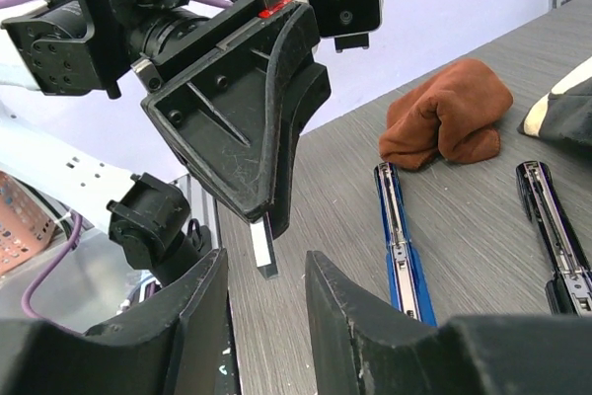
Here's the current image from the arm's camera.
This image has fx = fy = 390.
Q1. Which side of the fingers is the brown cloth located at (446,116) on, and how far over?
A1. 19.5cm to the right

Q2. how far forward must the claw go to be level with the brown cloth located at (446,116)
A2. Approximately 27.1cm

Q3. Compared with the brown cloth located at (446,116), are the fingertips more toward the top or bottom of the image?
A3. Bottom

